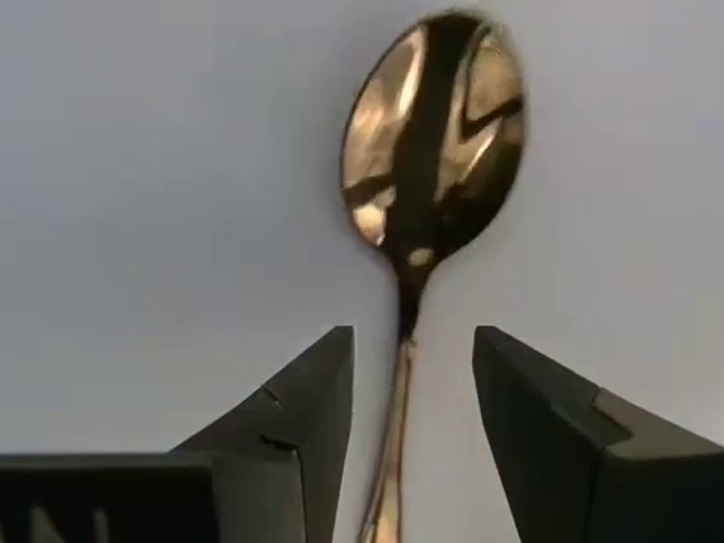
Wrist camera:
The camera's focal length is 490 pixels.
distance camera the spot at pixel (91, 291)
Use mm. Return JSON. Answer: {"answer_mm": 114}
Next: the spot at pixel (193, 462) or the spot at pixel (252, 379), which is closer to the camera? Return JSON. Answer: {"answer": "spot at pixel (193, 462)"}
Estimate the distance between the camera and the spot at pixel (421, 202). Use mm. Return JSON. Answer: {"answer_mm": 110}
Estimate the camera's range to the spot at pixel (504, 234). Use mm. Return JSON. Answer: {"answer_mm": 119}
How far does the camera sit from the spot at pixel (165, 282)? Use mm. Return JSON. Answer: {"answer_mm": 115}
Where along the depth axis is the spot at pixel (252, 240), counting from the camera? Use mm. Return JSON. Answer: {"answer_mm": 114}
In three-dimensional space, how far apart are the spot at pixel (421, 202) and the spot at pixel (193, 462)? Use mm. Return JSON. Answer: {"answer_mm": 84}
